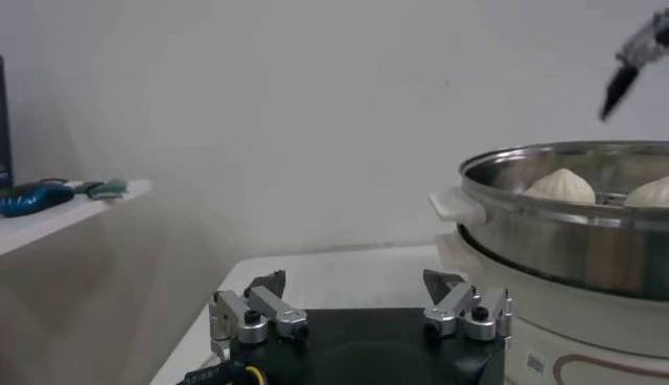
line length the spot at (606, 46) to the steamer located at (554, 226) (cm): 55
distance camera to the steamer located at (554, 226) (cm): 29
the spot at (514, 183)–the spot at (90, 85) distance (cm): 81
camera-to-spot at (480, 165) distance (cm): 45
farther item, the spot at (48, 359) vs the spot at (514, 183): spot at (48, 359)
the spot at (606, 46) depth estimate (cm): 62
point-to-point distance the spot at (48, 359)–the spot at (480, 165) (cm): 114
